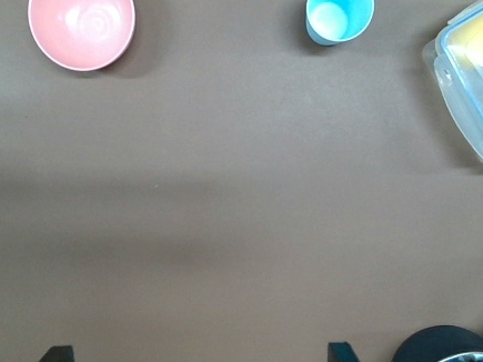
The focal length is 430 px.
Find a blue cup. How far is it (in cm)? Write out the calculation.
Position in the image: (341, 1)
Edges: (307, 8), (373, 8)
Size in pixels = 373 - 307 = 66 px
Actual size ≈ 8.2 cm
Depth = focal length × actual size / size in pixels = 430 × 8.2 / 66 = 53.4 cm
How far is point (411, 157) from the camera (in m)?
0.59
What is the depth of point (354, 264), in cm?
61.3
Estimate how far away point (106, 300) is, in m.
0.64
